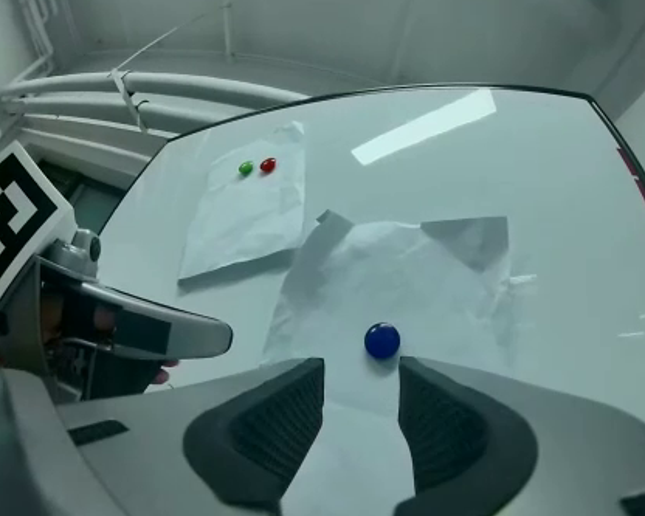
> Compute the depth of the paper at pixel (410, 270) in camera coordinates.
20.3 centimetres from the camera.
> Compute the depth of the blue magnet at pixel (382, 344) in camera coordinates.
17.7 centimetres from the camera.
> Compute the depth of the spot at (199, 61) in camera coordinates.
172.3 centimetres from the camera.
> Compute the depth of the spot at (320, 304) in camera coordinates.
22.2 centimetres from the camera.
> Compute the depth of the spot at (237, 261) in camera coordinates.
28.5 centimetres from the camera.
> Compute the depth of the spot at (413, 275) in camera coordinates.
20.0 centimetres from the camera.
